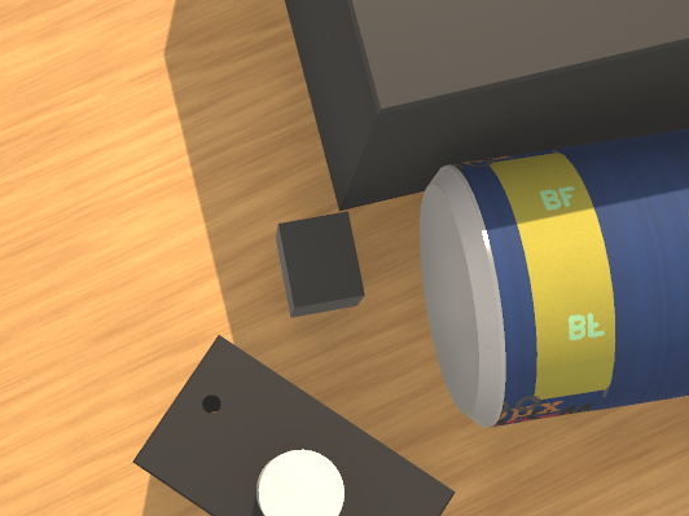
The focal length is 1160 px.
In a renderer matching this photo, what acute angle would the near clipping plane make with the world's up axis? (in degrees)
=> 78°.
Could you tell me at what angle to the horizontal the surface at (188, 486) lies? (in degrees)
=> 1°.
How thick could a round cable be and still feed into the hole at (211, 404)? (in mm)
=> 4 mm.
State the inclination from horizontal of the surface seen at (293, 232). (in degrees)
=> 0°.
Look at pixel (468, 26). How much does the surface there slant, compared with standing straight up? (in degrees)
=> 90°.
